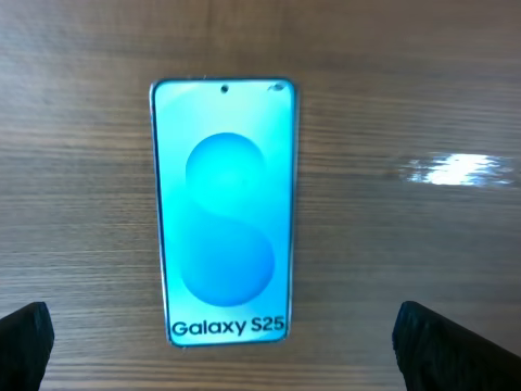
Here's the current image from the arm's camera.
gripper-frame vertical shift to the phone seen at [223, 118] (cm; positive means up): 3.0
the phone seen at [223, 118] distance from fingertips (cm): 10.6
